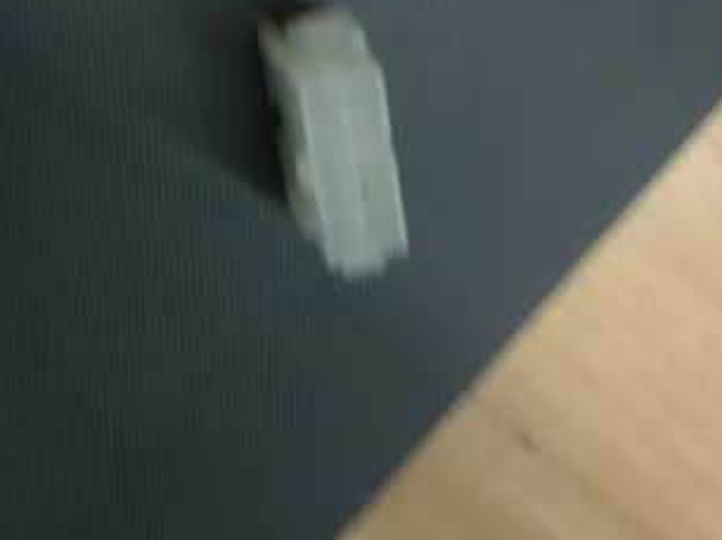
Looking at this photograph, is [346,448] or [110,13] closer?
[110,13]

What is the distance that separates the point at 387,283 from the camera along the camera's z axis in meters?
0.204

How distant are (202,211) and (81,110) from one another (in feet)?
0.071

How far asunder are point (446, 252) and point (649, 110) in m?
0.034

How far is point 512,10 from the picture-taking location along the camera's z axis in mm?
193

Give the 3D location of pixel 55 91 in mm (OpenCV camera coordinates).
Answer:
(-39, -23, 183)

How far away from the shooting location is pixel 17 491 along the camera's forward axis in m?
0.203

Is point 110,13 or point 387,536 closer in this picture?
point 110,13

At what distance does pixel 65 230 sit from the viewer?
0.190m

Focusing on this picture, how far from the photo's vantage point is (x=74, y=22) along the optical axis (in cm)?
18.0

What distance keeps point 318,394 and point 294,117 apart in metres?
0.050

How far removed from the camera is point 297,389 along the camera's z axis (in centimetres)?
20.7

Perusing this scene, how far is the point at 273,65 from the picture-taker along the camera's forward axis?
17.9 cm

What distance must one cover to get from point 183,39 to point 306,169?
0.082 ft

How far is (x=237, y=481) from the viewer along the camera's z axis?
0.211 metres

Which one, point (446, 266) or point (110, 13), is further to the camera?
point (446, 266)

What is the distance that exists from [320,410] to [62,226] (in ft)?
0.155

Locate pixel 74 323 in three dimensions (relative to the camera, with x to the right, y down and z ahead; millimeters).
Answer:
(-39, 7, 196)

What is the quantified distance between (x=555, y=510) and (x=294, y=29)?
0.091 m

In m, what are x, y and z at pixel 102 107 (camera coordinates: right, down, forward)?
(-0.034, -0.021, 0.185)

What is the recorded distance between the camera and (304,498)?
0.214 m
